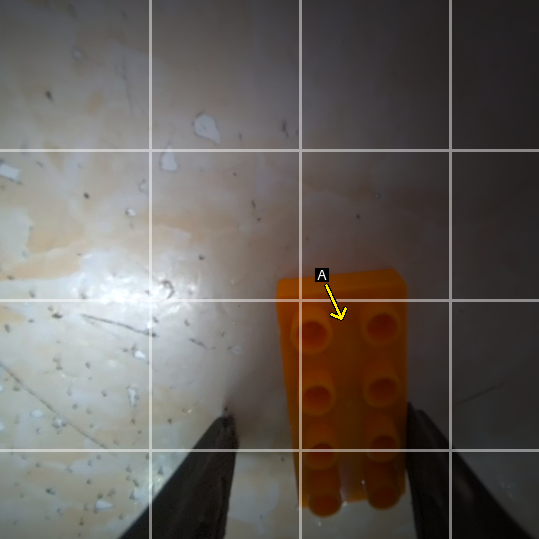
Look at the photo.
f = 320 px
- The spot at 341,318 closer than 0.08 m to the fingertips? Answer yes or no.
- Yes
